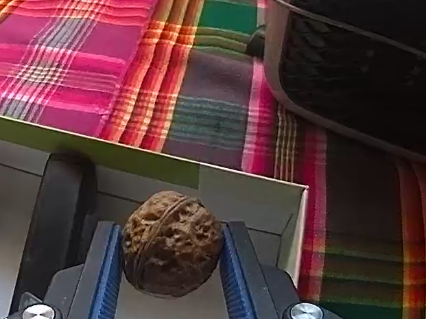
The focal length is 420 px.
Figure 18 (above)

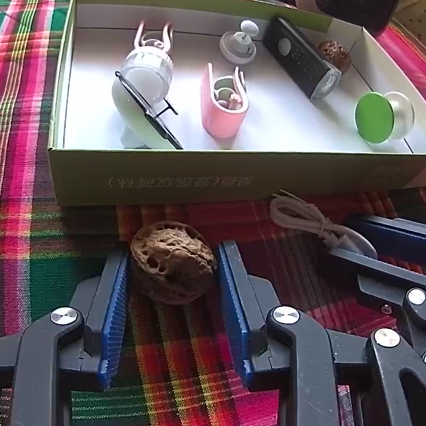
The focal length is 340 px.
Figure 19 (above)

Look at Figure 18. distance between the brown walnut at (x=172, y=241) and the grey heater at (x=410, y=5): 116 millimetres
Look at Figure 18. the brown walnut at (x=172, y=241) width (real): 27 millimetres
